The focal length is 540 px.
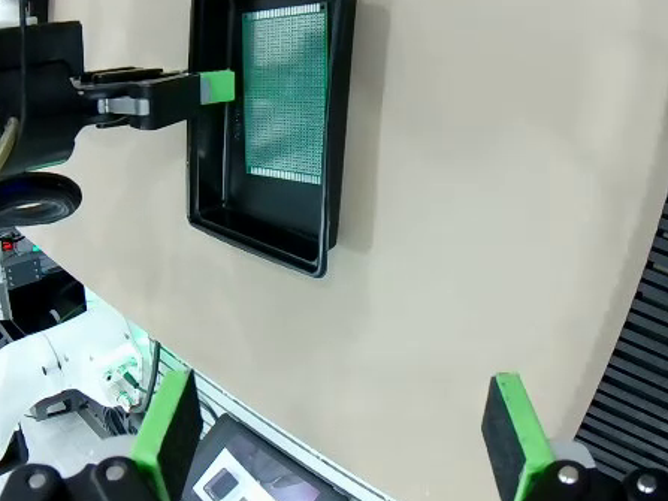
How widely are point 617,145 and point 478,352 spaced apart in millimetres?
146

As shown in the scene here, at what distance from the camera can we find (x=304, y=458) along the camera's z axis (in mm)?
687

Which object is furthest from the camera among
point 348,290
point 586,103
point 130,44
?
point 130,44

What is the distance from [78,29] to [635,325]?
1.132ft

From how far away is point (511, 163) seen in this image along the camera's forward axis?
10.54 inches

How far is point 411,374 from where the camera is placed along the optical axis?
0.349 meters

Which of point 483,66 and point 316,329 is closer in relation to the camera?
point 483,66

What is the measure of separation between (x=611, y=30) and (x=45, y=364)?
2.921 feet

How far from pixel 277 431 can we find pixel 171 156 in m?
0.417

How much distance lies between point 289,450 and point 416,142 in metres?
0.537

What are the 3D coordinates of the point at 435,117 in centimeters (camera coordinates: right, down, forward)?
(5.7, -7.4, 28.9)

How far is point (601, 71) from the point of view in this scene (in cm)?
22.4

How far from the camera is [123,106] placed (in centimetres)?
29.0

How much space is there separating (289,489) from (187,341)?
28.4 cm

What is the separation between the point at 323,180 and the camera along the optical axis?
0.317 meters

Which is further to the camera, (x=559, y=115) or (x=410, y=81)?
(x=410, y=81)

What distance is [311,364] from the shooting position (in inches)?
16.15

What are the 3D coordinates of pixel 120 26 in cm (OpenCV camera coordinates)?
(-21.2, -22.1, 46.8)

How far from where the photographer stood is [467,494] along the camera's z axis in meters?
0.344

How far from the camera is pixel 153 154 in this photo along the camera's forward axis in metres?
0.479

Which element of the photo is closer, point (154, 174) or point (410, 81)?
point (410, 81)

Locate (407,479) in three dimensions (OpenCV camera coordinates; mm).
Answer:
(55, 173, 377)

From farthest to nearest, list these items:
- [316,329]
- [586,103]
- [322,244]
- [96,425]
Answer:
[96,425], [316,329], [322,244], [586,103]
